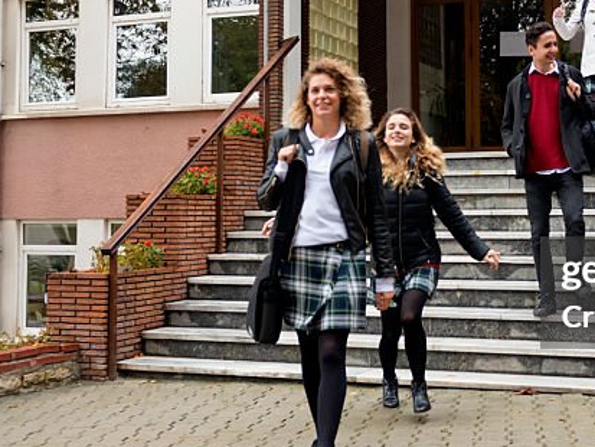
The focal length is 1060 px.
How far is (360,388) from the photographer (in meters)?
7.35

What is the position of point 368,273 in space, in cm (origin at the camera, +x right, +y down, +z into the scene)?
(33, 23, 494)

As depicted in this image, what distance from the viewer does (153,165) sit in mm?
14995

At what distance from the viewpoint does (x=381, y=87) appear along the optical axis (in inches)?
541

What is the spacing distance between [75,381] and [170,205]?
1.74 meters

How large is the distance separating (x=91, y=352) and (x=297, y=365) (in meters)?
1.66

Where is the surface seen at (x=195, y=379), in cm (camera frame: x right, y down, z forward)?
(-74, 114, 805)

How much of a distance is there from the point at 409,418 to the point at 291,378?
4.83 feet

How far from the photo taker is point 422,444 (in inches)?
227

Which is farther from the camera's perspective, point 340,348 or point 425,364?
point 425,364

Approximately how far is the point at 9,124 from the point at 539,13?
7.99 m

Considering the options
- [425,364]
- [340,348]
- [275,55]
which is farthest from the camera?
[275,55]

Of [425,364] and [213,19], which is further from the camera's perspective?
[213,19]

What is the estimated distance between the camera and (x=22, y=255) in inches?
631

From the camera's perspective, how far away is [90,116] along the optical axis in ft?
50.9

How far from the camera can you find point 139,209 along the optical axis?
28.9 ft

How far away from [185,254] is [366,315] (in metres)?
4.54

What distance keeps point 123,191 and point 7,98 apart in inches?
103

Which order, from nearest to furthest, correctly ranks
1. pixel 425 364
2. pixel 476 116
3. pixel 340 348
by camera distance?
pixel 340 348 < pixel 425 364 < pixel 476 116

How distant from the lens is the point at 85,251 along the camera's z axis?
1532 cm

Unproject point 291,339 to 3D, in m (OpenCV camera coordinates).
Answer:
(-0.03, 0.87, 8.13)

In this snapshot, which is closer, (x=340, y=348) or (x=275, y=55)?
(x=340, y=348)

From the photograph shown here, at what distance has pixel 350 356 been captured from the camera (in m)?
7.70
